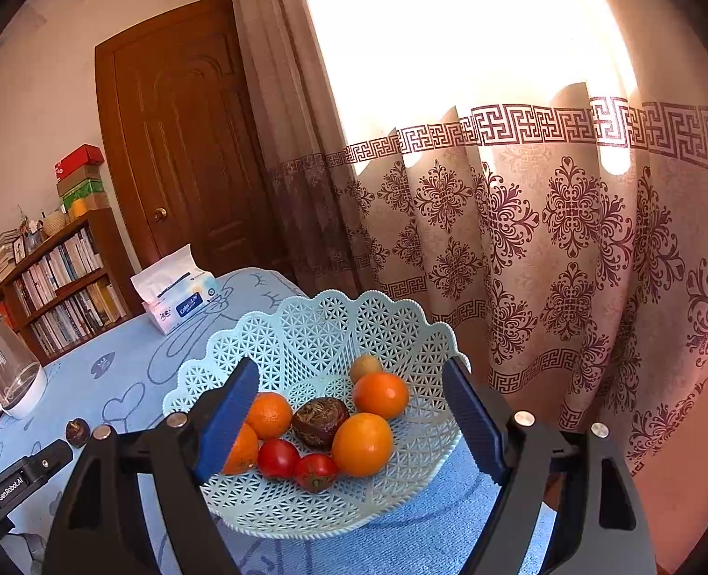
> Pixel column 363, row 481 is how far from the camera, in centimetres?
14.7 centimetres
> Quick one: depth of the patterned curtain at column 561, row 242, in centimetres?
33.5 centimetres
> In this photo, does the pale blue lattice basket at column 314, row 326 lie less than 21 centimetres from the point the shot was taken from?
no
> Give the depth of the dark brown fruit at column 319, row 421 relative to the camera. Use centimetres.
17.6 centimetres
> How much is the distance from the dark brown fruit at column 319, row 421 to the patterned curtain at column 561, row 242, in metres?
0.394 metres
